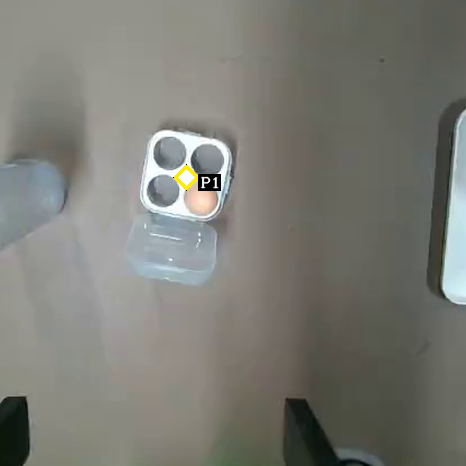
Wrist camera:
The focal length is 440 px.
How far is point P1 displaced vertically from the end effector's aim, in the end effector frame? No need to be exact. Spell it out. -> up: four inches
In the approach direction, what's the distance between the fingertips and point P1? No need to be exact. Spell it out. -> sixteen inches
